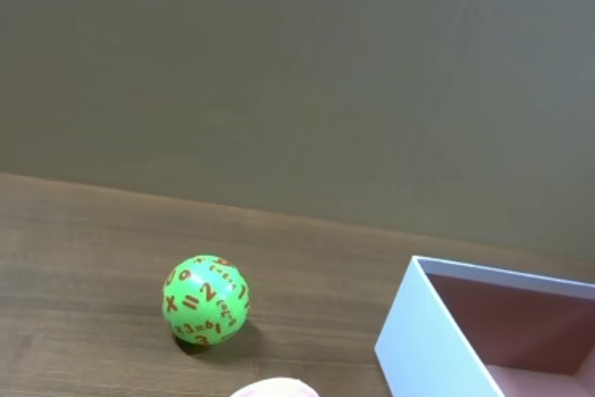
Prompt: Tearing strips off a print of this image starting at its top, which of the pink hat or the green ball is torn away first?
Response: the green ball

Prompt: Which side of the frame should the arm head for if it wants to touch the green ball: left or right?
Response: left

